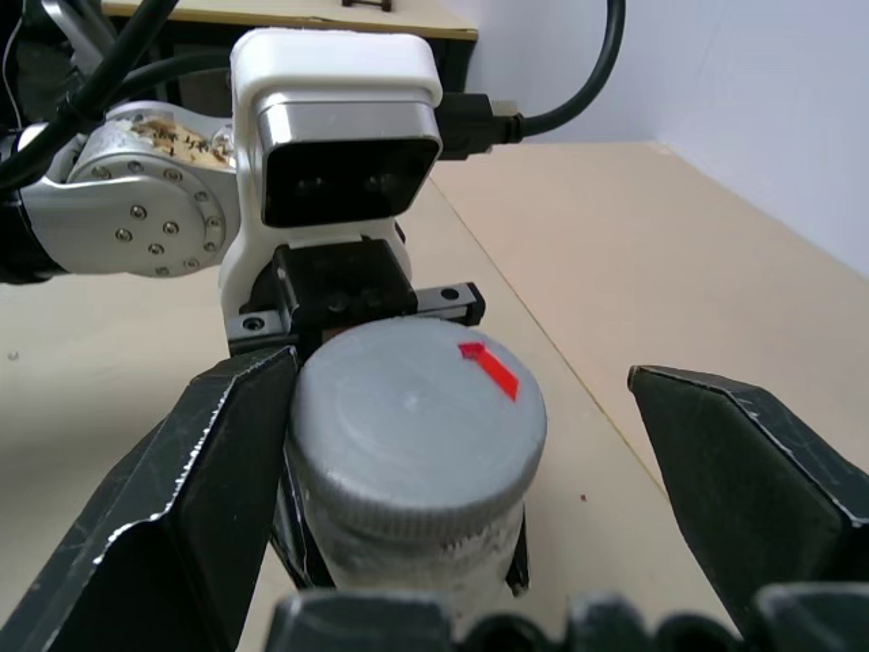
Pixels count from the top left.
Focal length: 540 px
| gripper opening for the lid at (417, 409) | 4.5 centimeters |
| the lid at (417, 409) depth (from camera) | 9.6 centimeters |
